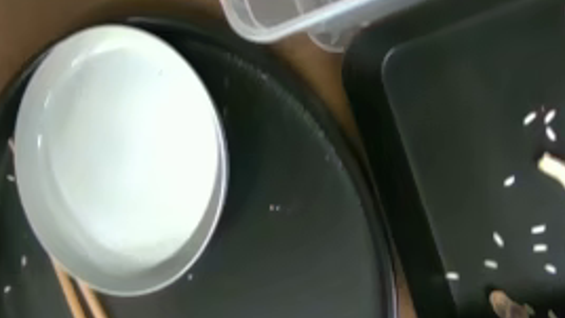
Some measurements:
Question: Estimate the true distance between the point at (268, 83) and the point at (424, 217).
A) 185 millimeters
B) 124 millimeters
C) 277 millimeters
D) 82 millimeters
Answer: B)

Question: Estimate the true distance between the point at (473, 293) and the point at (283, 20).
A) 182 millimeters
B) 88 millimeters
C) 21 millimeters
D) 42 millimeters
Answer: A)

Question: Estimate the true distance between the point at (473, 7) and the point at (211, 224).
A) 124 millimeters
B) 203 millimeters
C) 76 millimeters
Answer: B)

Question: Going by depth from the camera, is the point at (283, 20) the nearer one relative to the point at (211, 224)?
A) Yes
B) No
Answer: A)

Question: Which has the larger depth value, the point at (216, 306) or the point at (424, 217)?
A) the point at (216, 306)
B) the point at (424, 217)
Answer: A)

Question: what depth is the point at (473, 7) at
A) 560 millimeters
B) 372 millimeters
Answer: B)

